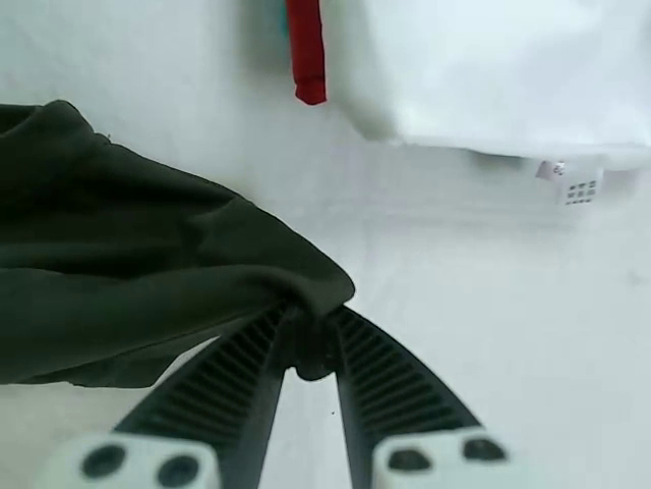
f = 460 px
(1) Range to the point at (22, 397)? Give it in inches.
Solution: about 6.8 inches
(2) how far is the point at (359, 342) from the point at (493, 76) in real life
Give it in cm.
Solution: about 7.2 centimeters
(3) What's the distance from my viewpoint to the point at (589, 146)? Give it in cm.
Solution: about 12.3 centimeters
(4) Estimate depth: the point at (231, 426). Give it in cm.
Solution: about 8.4 centimeters
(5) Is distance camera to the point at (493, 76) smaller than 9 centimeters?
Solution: no
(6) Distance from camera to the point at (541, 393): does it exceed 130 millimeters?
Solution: yes
